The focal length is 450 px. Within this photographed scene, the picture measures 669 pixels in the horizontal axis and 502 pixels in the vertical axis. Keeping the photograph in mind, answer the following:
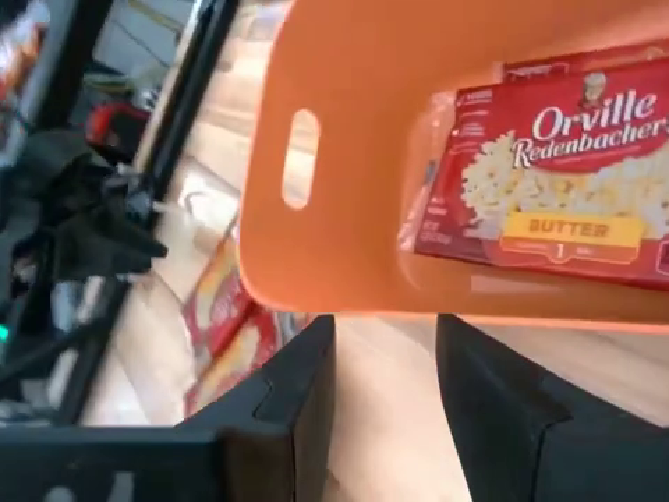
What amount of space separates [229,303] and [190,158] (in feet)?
0.898

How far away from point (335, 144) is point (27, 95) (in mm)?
899

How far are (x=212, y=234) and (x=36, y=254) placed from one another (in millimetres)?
180

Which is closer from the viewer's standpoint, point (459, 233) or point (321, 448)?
point (321, 448)

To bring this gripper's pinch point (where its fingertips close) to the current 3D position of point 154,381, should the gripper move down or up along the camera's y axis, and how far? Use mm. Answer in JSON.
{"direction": "down", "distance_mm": 133}

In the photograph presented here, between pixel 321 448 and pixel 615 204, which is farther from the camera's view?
pixel 615 204

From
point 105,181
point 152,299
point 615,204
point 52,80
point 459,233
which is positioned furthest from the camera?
point 52,80

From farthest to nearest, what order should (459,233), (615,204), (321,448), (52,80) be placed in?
(52,80)
(459,233)
(615,204)
(321,448)

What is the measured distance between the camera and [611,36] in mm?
230

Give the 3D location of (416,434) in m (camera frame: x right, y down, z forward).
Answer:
(0.050, 0.113, 0.276)

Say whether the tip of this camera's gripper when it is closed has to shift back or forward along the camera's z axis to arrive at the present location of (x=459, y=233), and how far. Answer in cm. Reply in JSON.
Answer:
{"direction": "forward", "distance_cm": 13.8}

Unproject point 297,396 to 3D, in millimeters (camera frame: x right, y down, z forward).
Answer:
(-5, 21, 65)

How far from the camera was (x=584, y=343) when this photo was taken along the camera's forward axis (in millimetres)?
222

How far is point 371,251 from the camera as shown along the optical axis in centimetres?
28.8

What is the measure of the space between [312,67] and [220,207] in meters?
0.284

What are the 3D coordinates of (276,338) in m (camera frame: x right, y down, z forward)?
(-0.047, 0.071, 0.369)

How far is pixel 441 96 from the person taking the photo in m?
0.295

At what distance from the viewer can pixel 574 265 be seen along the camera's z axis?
0.199m

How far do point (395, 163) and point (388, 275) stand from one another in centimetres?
7.7

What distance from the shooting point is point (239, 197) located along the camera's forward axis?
0.502 m

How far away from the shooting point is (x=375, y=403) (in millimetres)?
303

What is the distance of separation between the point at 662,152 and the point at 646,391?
0.350 feet

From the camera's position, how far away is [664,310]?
0.190m

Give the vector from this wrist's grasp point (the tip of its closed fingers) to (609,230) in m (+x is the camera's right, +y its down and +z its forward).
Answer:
(0.106, -0.028, 0.084)

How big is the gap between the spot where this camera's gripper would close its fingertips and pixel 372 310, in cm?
12.4

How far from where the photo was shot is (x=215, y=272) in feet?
1.570

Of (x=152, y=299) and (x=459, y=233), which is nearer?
(x=459, y=233)
